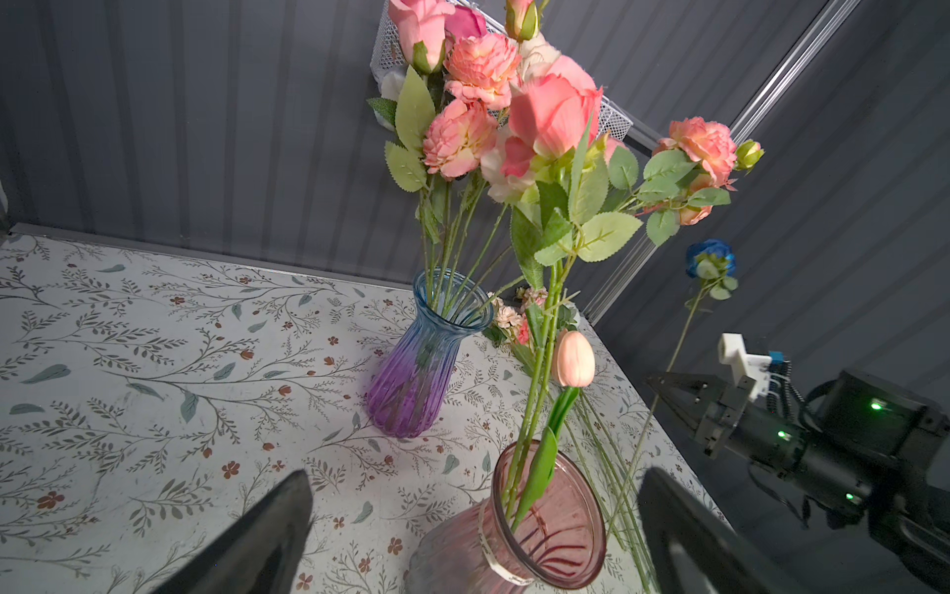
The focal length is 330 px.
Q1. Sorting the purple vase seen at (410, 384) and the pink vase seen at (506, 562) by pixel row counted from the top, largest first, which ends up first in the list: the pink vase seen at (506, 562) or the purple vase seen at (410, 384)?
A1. the pink vase

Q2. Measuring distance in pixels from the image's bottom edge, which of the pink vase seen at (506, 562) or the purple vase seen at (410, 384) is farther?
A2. the purple vase

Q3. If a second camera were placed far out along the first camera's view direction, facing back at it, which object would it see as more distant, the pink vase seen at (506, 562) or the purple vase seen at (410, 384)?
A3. the pink vase

